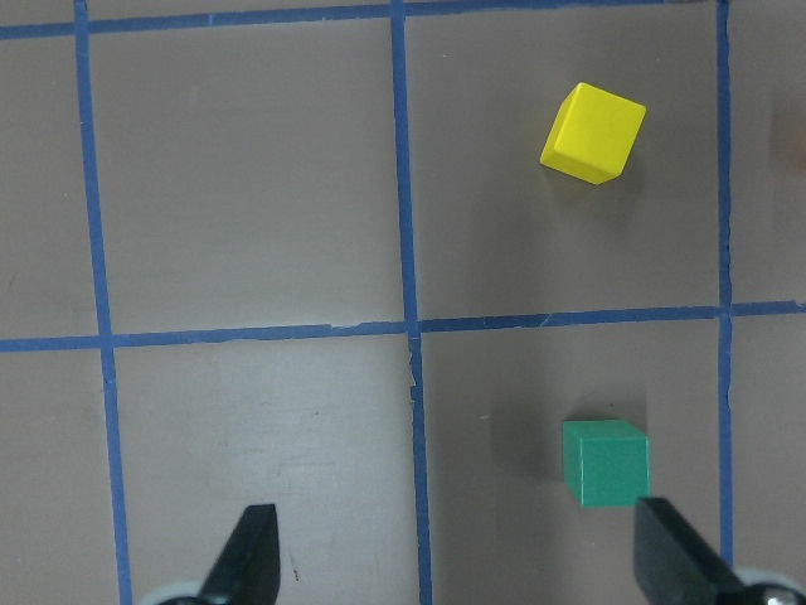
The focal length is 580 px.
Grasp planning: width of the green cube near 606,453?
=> 6.0 centimetres
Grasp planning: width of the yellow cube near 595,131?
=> 5.3 centimetres
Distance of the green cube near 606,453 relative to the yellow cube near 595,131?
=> 22.1 centimetres
